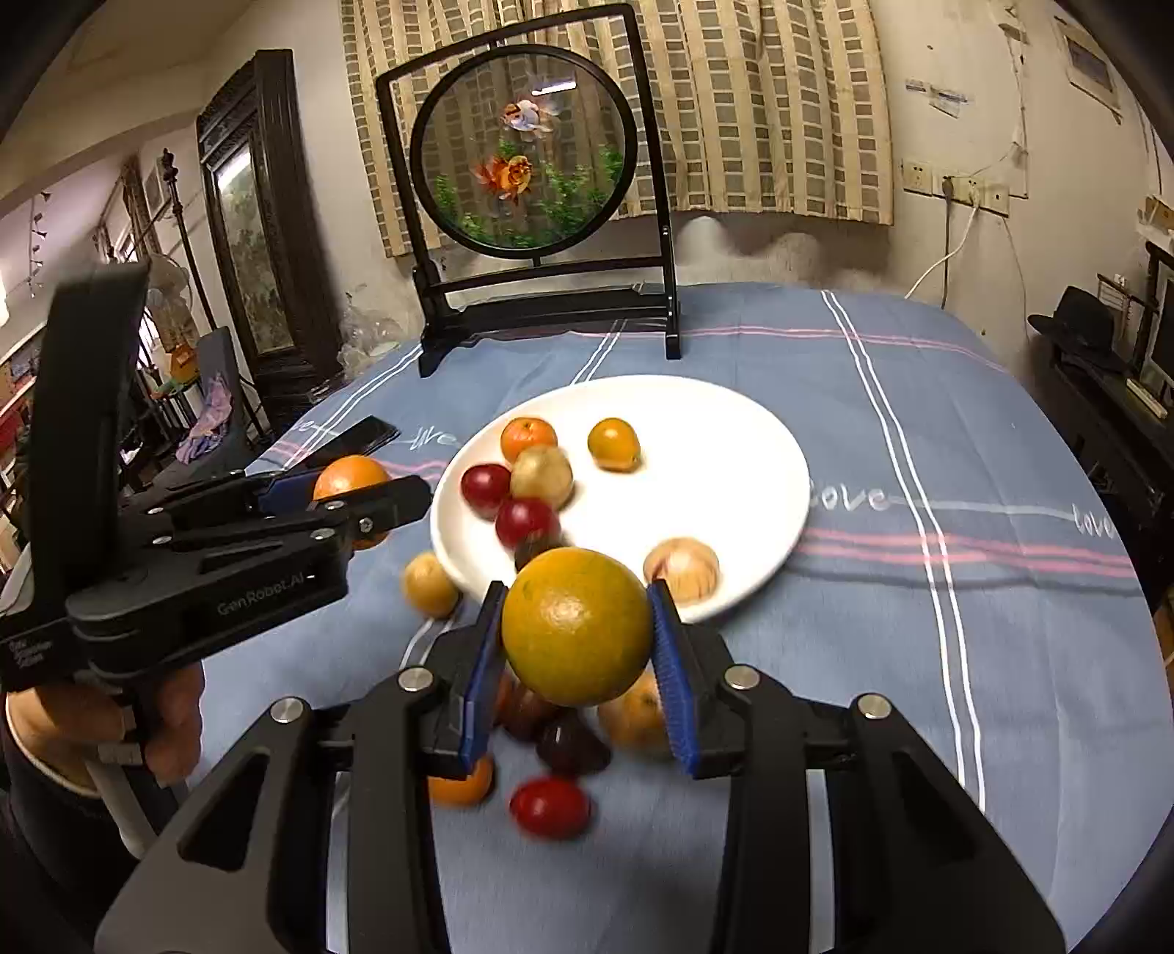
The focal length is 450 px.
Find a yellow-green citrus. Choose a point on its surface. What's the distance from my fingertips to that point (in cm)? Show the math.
Where the fingertips would meet: pixel (585, 602), depth ≈ 12.9 cm
Yellow-green citrus: pixel (577, 635), depth ≈ 9.0 cm
Ahead = object depth - fingertip depth = 9.0 - 12.9 = -3.9 cm
Right of the fingertips ≈ -0.2 cm
Down from the fingertips ≈ -0.4 cm
Total distance = sqrt(ahead^2 + right^2 + down^2) = sqrt((-3.9)^2 + (-0.2)^2 + (-0.4)^2) = 3.9 cm
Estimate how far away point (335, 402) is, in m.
0.537
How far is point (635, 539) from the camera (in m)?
0.284
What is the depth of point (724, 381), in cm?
42.8
